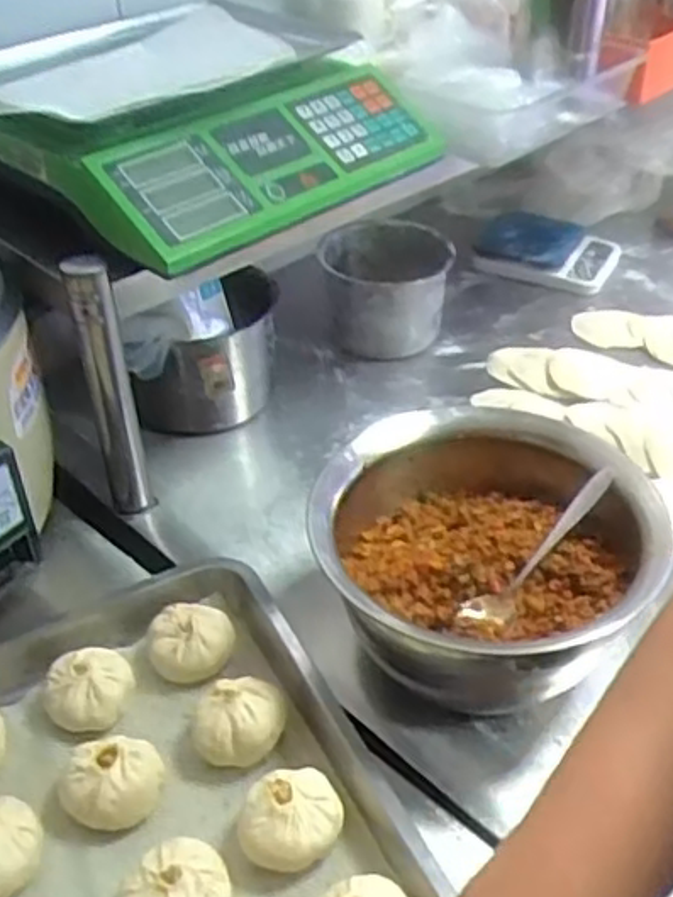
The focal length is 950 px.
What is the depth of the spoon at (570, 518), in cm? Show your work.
Edge pixels: (462, 622), (612, 474)
Actual size across the line of sight ~ 16.2 cm
Apparent size = sqrt((612 - 462)**2 + (622 - 474)**2) = 211 px
Distance from the camera = focal length * actual size / apparent size = 950 * 16.2 / 211 = 72.9 cm
